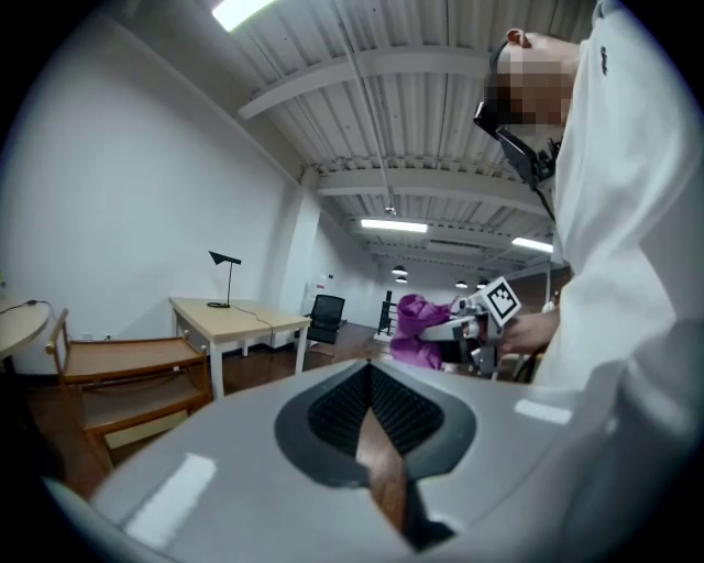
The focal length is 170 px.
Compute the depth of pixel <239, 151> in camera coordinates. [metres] 1.31 meters.
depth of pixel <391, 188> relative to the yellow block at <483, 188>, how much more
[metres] I don't see the yellow block anywhere in the frame.
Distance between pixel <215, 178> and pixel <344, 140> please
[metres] 1.70 meters.
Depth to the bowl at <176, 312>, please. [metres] I don't see the bowl anywhere in the frame.
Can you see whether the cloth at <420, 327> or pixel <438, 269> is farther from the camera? Pixel <438, 269>.
